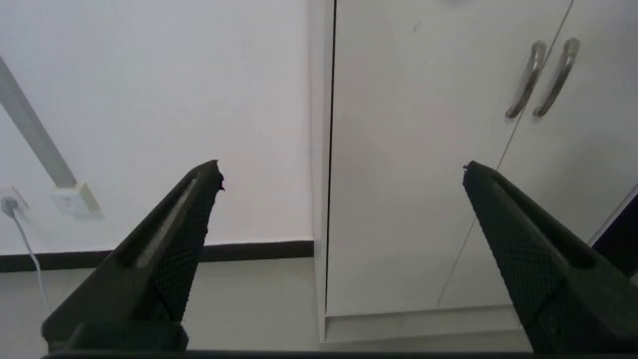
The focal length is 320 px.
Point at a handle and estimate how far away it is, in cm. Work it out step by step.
Location: (539, 48)
Edges: (513, 117), (542, 42)
Span in the image = sqrt((542 - 513)^2 + (117 - 42)^2) = 80 px
Physical span: about 8.4 cm
Depth = focal length * physical span / span in the image = 320 * 8.4 / 80 = 33.6 cm
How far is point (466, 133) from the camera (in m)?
0.393
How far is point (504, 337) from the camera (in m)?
0.766
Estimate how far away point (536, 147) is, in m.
0.415
